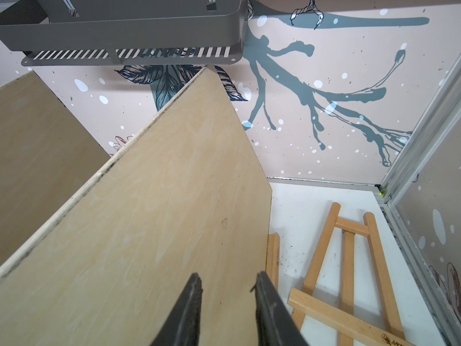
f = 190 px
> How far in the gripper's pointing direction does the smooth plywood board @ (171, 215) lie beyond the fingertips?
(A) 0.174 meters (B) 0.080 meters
B
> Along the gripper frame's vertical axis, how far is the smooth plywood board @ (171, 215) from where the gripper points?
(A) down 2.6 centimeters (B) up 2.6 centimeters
A
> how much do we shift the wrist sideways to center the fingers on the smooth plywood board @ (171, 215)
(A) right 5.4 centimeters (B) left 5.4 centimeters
B
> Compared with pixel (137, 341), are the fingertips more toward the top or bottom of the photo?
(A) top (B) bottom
A
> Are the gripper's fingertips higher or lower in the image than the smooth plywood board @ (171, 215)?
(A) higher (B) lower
B
